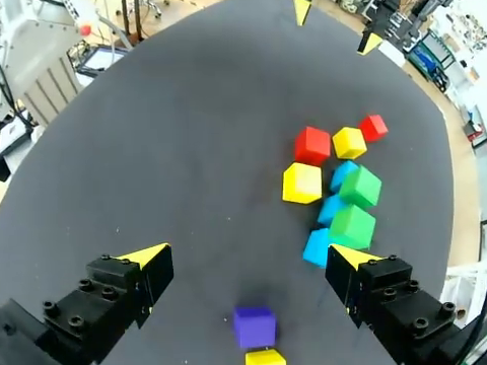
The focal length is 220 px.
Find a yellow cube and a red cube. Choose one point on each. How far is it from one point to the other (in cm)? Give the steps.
Yellow cube: pixel (348, 141), depth ≈ 24.1 cm
Red cube: pixel (312, 143), depth ≈ 22.0 cm
Offset in the image plane ≈ 5.2 cm
Depth offset = 24.1 - 22.0 = 2.1 cm
Straight-line distance = √(offset in the image plane² + depth offset²) = √(5.2² + 2.1²) = 5.6 cm
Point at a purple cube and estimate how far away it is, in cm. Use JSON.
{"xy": [254, 321], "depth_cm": 14.1}
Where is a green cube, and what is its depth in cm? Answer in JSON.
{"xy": [353, 224], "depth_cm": 16.4}
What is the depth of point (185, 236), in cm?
18.0
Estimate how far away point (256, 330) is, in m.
0.138
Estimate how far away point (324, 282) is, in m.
0.198
